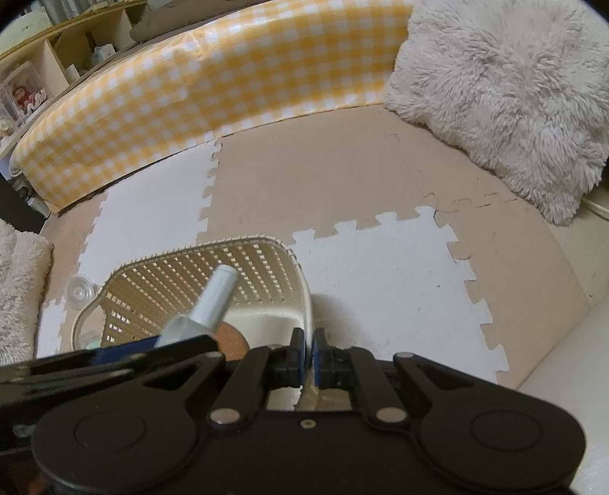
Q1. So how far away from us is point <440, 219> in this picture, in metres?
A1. Approximately 0.290 m.

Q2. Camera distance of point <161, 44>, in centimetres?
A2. Approximately 31.5 cm.

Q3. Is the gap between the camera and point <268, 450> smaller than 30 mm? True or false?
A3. False.

